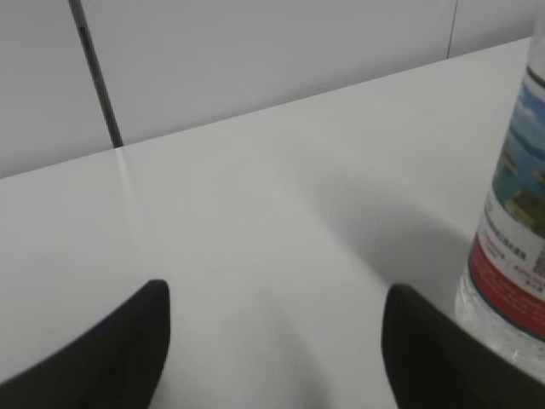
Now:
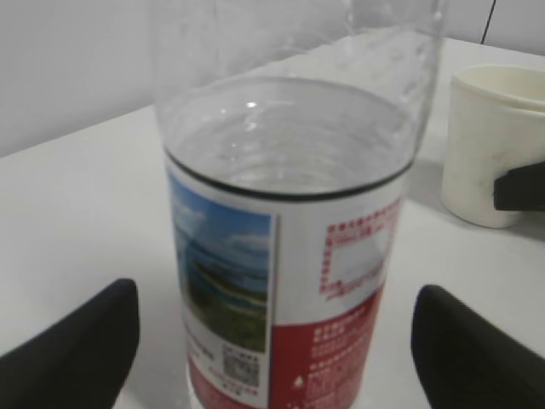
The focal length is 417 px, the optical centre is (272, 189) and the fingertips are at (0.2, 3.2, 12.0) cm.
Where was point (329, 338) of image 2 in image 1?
out of view
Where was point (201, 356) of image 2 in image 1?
[508, 257]
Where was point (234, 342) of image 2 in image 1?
out of view
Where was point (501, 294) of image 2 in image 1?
out of view
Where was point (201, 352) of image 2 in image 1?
[510, 253]
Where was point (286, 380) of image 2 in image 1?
out of view
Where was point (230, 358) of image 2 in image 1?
[543, 257]
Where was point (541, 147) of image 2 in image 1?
out of view
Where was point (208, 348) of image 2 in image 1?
[522, 249]
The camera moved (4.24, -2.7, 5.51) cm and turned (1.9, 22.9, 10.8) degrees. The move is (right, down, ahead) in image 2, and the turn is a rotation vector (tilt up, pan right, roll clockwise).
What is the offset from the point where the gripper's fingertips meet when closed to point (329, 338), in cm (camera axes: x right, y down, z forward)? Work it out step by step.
In image 1: out of view, so can't triangulate
Depth ≈ 10.1 cm
Right of the camera = (x - centre x) · depth / focal length = (329 - 272) · 10.1 / 417 = 1.4 cm
Down from the camera = (y - centre y) · depth / focal length = (338 - 189) · 10.1 / 417 = 3.6 cm
Offset = (right, down, depth) - fingertips = (1.4, 3.6, 10.1) - (0.2, 3.2, 12.0) = (1.2, 0.4, -1.9) cm
Between the fingers? yes
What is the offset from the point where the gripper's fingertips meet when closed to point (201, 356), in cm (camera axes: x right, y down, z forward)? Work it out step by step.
In image 1: (508, 257)
Lens distortion: small
With the camera's turn undone = (508, 257) rotated by (-1.9, -22.9, -10.8) degrees = (330, 236)
Parallax in x = 330 - 201 = 129 px
Pixels from centre = 330 - 272 = 58 px
Depth = (focal length · move right - pixels from centre · move ahead) / parallax = (417 · 4.24 - 58 · 5.51) / 129 = (1768.08 - 319.58) / 129 = 1448.5 / 129 = 11.2 cm
Right of the camera = (x - centre x) · depth / focal length = (201 - 272) · 11.2 / 417 = -1.9 cm
Down from the camera = (y - centre y) · depth / focal length = (356 - 189) · 11.2 / 417 = 4.5 cm
Offset = (right, down, depth) - fingertips = (-1.9, 4.5, 11.2) - (0.2, 3.2, 12.0) = (-2.1, 1.3, -0.8) cm
Between the fingers? maybe
